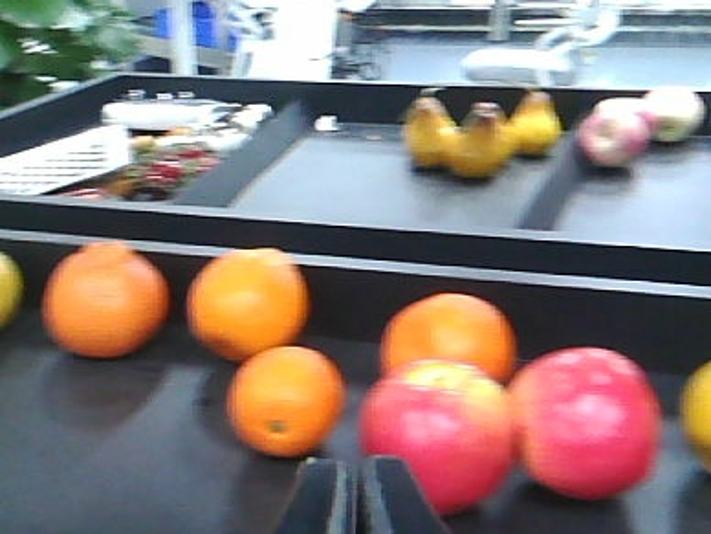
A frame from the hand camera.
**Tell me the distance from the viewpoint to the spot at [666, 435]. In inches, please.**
I'd estimate 25.2 in.

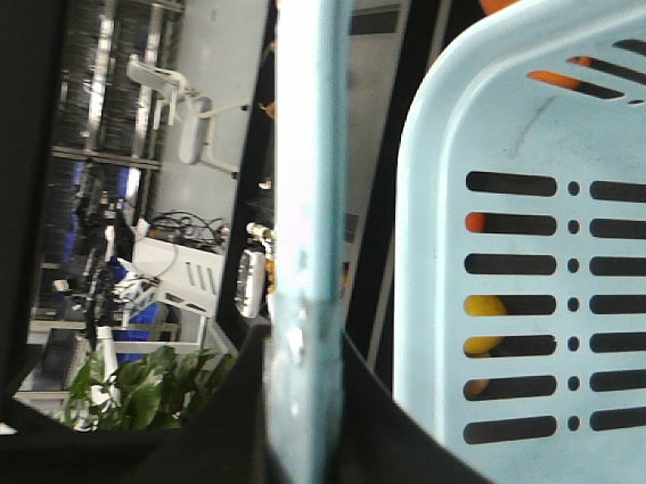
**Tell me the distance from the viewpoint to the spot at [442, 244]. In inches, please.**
I'd estimate 9.3 in.

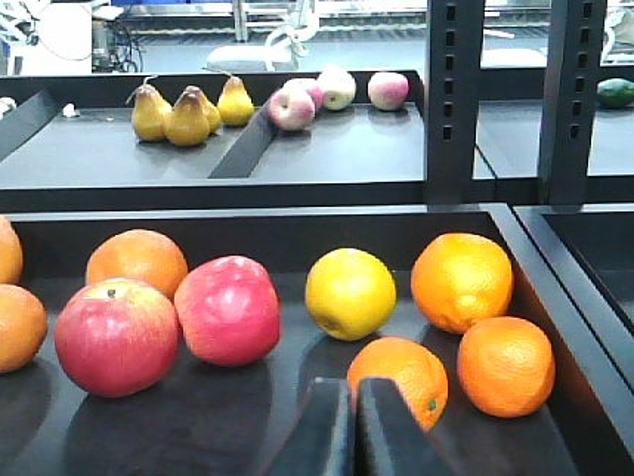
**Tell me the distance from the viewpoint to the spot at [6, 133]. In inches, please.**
I'd estimate 51.5 in.

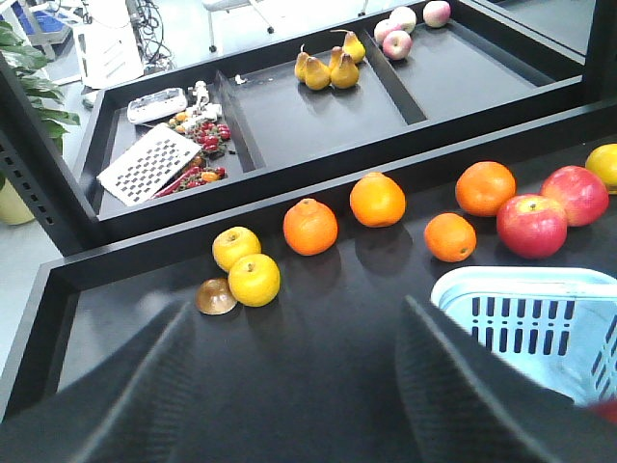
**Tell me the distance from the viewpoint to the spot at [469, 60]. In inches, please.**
I'd estimate 49.9 in.

